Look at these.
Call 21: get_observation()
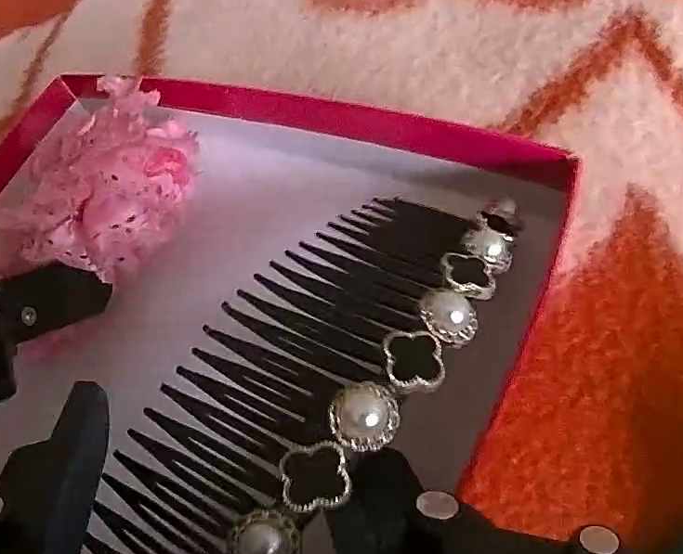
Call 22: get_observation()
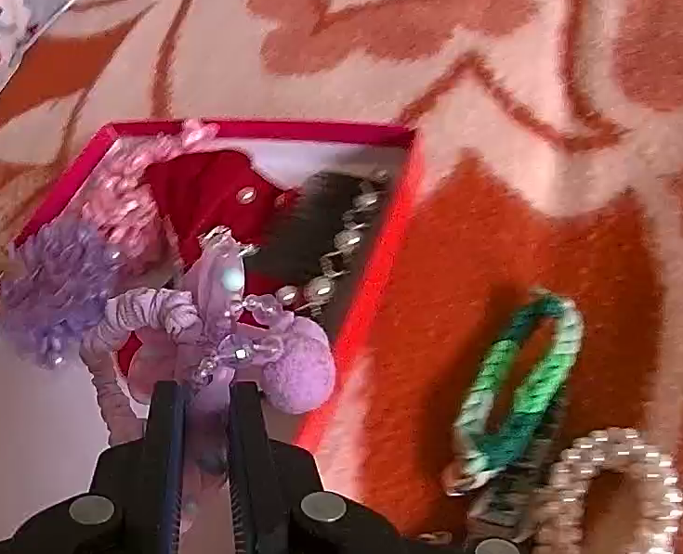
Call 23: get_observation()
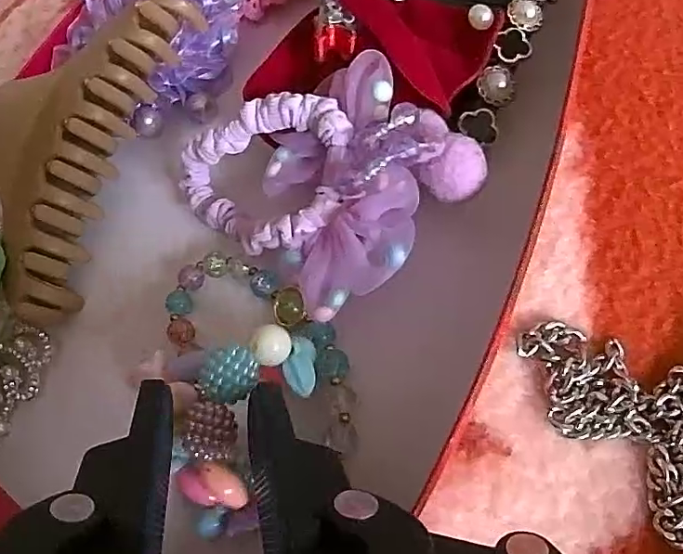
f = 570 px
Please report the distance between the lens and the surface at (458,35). 157 millimetres
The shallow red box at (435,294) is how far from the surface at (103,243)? 114 millimetres
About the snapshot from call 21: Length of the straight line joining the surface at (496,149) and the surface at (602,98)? 61 millimetres
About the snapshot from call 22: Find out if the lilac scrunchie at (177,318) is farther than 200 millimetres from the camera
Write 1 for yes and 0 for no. 0
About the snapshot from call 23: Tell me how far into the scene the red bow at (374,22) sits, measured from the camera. 157 millimetres
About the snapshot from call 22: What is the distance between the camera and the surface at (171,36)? 430 millimetres
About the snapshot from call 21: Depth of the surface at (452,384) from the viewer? 137 millimetres
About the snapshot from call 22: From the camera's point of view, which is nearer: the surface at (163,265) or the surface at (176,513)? the surface at (176,513)
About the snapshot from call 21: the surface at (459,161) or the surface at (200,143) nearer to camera the surface at (459,161)
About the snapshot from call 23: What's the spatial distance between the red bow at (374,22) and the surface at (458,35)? 25 millimetres
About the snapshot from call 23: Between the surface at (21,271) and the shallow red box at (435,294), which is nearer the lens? the shallow red box at (435,294)
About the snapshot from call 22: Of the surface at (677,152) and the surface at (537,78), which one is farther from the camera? the surface at (537,78)
